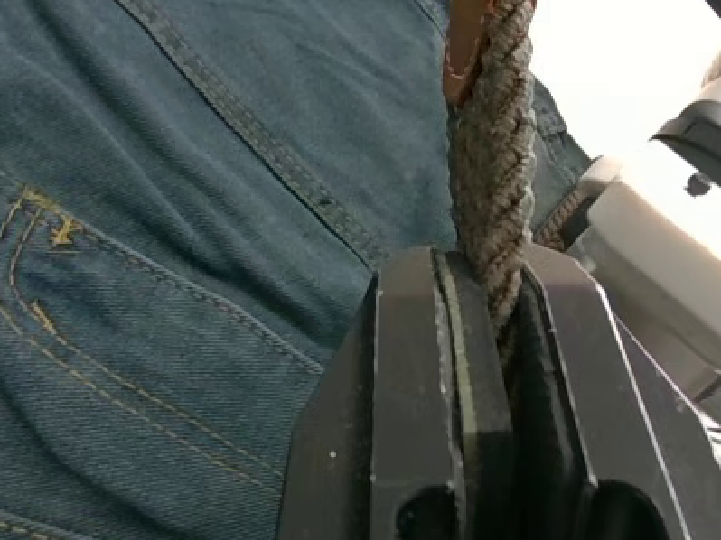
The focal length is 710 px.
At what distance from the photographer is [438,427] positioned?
6.1 cm

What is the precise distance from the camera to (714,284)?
13.1cm

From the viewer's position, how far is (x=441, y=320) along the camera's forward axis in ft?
0.23

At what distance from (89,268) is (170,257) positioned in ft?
0.08

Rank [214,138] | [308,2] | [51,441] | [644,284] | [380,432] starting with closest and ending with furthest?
1. [380,432]
2. [644,284]
3. [51,441]
4. [214,138]
5. [308,2]

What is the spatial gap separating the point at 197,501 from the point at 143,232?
0.08 meters

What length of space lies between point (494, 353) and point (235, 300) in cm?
17.2

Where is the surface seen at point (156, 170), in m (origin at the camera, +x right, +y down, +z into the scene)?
(-0.065, -0.032, 0.237)

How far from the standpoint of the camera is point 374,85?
0.32 meters

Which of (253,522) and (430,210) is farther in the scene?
(430,210)

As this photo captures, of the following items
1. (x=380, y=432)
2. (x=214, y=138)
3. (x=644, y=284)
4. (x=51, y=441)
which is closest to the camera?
(x=380, y=432)

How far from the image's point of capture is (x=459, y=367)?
68mm

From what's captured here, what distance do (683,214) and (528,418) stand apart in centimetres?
8.5

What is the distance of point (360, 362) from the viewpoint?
6.9 centimetres

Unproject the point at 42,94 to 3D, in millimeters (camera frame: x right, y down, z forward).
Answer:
(-96, -53, 225)

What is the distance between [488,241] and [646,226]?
0.07 meters

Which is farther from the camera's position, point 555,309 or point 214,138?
point 214,138

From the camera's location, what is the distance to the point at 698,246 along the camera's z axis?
130 mm

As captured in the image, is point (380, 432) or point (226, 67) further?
point (226, 67)

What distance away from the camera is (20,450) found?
0.19 meters

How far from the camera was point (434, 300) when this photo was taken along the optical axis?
73 mm

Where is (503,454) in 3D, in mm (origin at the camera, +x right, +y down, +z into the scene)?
(13, 16, 64)

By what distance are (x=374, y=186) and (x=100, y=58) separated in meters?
0.11
